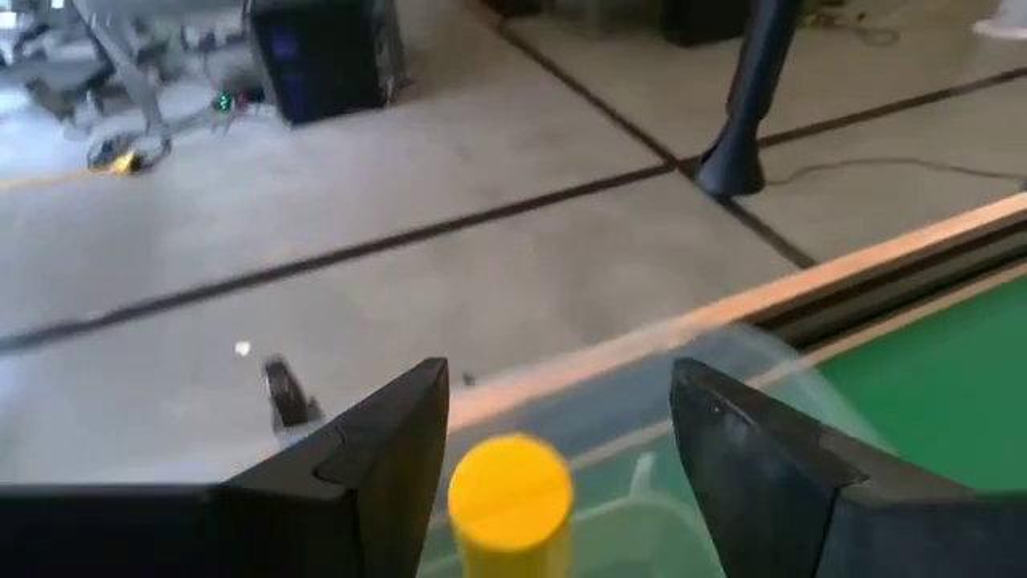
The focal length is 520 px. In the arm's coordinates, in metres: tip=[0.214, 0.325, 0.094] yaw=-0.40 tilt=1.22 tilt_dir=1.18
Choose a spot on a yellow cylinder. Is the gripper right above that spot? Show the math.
Yellow cylinder: at (512, 492)
Where the gripper would land: (563, 469)
Gap right in the picture ≈ -0.013 m
Gap up in the picture ≈ -0.005 m
Picture right, in the arm's axes = (cos(yaw), sin(yaw)) = (cos(-0.40), sin(-0.40)) = (0.921, -0.389)
Picture up, in the arm's axes = (-sin(yaw), cos(yaw)) = (0.389, 0.921)
Move = gap right * picture right + gap up * picture up = -0.013 * (0.921, -0.389) + (-0.005) * (0.389, 0.921) = (-0.014, 0.000) m
New position = tip + move = (0.214, 0.325) + (-0.014, 0.000) = (0.200, 0.325) m
Length of the move = sqrt((-0.014)^2 + 0.000^2) = 0.014 m
Lined up (within 0.02 m)? 0.014 < 0.02, so yes
